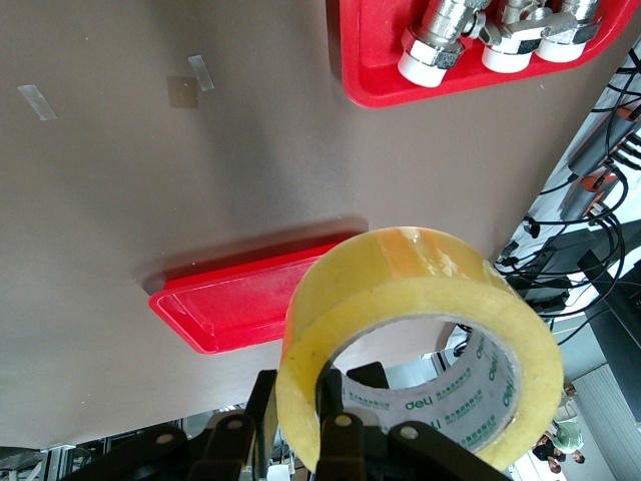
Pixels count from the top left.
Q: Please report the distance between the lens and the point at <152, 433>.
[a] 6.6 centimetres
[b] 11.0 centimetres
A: [b]
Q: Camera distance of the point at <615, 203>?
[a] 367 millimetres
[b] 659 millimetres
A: [b]
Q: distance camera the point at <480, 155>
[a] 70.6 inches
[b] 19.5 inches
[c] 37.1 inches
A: [b]
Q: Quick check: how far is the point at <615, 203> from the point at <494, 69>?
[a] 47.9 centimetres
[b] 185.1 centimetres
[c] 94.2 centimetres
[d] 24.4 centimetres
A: [a]
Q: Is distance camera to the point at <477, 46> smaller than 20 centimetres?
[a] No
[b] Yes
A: [a]
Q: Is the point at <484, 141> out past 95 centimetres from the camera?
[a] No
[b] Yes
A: [a]
